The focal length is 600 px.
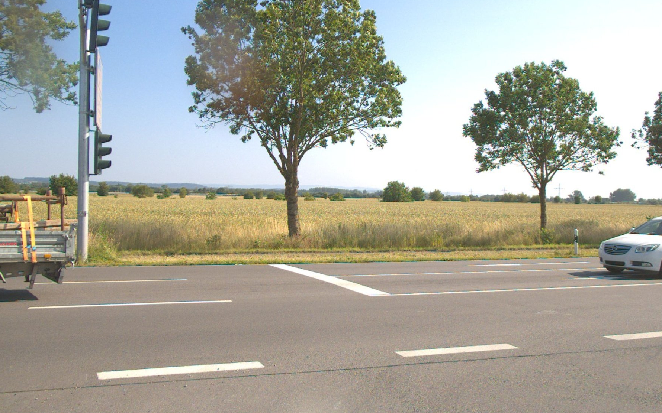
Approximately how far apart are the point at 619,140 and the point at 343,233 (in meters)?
16.6

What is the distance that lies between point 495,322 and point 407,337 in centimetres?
171

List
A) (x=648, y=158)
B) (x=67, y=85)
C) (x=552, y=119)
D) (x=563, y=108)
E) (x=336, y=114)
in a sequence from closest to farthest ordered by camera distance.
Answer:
(x=67, y=85)
(x=336, y=114)
(x=563, y=108)
(x=552, y=119)
(x=648, y=158)

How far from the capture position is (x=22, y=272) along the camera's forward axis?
375 inches

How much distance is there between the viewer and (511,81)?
33541mm

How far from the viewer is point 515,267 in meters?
17.1

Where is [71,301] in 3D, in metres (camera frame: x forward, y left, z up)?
(9.67, 4.16, -1.46)

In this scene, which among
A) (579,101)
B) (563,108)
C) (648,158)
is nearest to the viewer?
(563,108)

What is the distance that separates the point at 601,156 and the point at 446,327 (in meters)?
29.7

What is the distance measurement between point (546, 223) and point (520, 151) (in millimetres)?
8921

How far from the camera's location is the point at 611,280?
1383 centimetres

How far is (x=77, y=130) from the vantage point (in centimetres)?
1665

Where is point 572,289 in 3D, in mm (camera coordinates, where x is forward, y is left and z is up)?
(12171, -4909, -1610)

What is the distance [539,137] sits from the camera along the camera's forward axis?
31.3 metres

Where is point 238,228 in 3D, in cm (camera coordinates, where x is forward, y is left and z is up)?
(3102, 479, -109)

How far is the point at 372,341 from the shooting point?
7006mm

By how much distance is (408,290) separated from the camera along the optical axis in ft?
37.9

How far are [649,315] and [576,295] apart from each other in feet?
6.80

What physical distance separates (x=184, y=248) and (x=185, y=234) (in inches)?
128

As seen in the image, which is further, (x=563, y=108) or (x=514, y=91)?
(x=514, y=91)

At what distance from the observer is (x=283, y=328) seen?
25.2 ft

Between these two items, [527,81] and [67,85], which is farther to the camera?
[527,81]

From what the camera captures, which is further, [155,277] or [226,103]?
[226,103]
